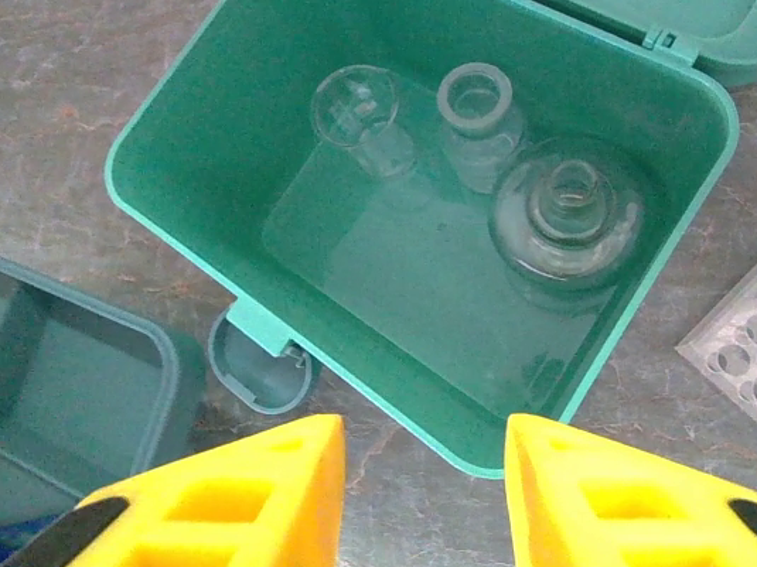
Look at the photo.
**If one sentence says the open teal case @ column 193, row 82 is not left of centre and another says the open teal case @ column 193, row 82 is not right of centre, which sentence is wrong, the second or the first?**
the first

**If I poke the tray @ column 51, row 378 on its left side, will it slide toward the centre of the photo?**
yes

